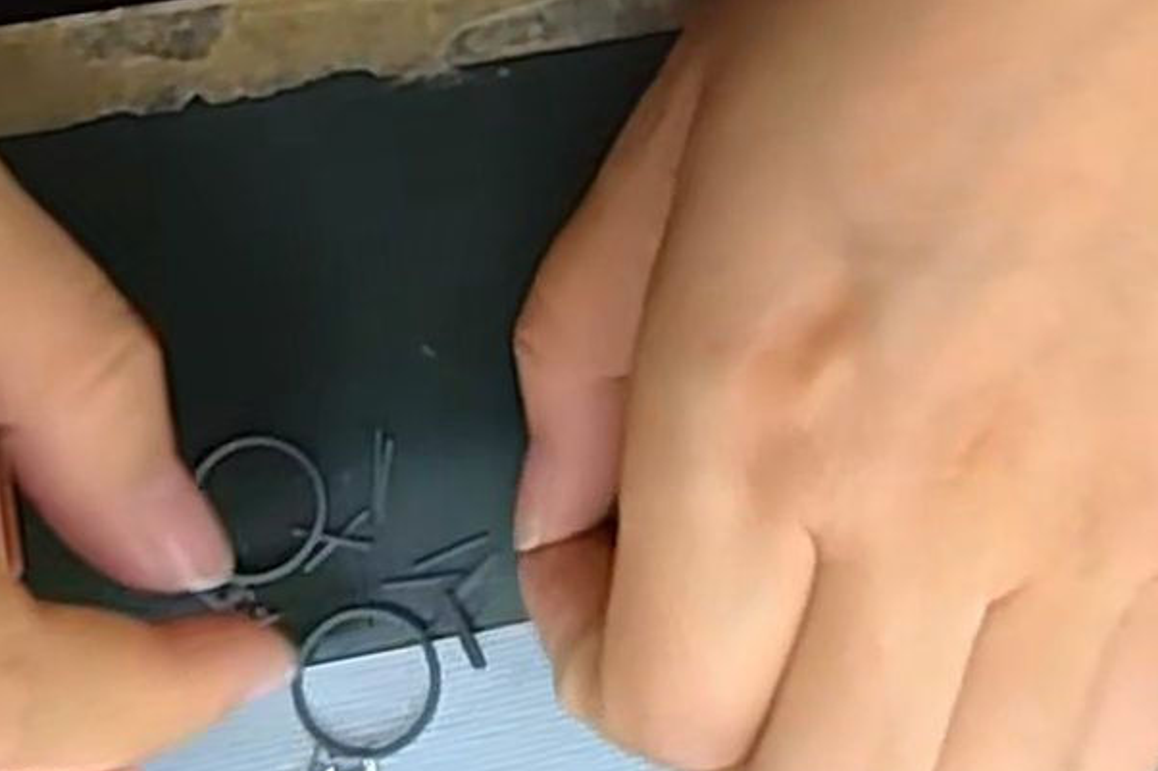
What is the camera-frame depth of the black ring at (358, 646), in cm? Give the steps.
Opposite edges: (367, 595), (366, 770)
Actual span across the view ≈ 2.5 cm
Span in pixels = √((367 − 366)² + (770 − 595)²) = 175 px
Focal length ≈ 1520 px
Depth = focal length × actual span / span in pixels = 1520 × 2.5 / 175 = 21.7 cm
